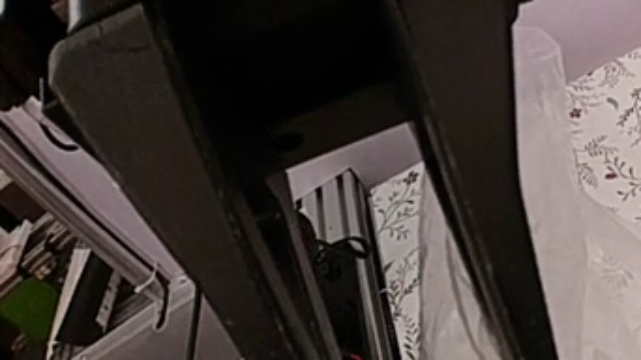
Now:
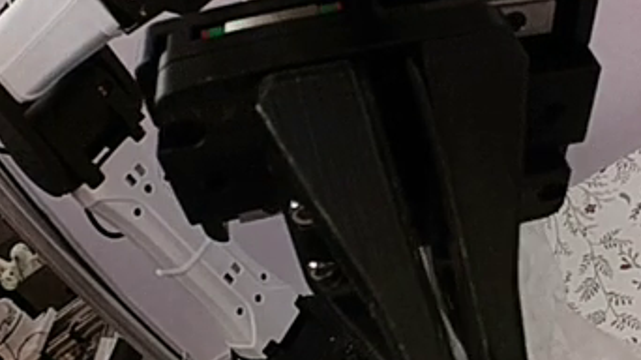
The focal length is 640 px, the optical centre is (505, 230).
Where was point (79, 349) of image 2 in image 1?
[55, 261]
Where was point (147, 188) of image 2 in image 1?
hidden
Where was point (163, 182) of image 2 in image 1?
hidden
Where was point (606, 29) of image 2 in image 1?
out of view
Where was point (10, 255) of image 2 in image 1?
out of view
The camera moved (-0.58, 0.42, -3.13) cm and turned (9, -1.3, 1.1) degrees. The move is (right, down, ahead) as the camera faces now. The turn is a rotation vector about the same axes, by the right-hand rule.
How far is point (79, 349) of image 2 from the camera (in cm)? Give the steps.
Match in image 1: (55, 261)
Lens distortion: too large to triangulate
Depth by eye: about 107.8 cm
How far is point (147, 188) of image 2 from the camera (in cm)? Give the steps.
Match in image 1: hidden, so can't triangulate
Depth by eye: about 40.1 cm
